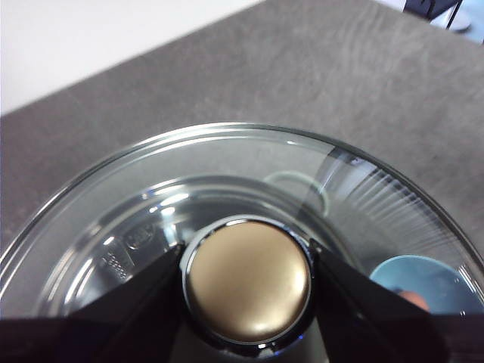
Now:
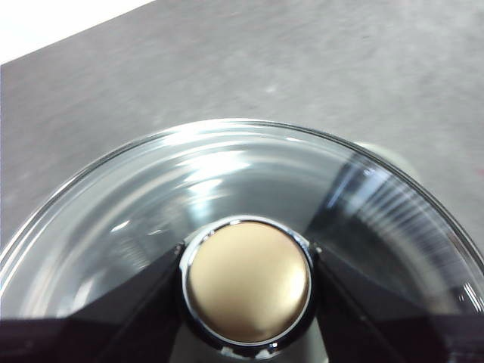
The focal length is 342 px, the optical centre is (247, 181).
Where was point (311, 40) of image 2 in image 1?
[267, 86]
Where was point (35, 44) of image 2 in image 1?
[29, 98]
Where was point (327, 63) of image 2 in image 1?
[279, 105]
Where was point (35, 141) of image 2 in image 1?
[31, 180]
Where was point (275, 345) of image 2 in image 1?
moved
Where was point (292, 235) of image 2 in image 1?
moved
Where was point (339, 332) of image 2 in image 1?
on the gripper
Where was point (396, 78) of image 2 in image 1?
[336, 115]
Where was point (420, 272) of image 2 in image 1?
hidden
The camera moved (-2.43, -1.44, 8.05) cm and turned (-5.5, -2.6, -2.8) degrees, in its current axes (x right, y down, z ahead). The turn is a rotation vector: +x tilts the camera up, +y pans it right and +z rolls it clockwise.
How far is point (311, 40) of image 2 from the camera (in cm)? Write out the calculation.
In image 1: (267, 86)
Lens distortion: small
Corrected for the turn = (267, 86) rotated by (5.5, 2.6, 2.8) degrees = (289, 51)
Disparity in x = 289 - 311 = -22 px
Pixels from centre = 289 - 247 = 42 px
Depth = (focal length * move right - pixels from centre * move ahead) / disparity = (342 * (-2.43) - 42 * 8.05) / (-22) = (-831.06 - 338.1) / (-22) = -1169.16 / (-22) = 53.1 cm
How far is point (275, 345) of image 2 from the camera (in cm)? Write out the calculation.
In image 1: it moved, so can't triangulate
Estimated depth ~ 9.2 cm
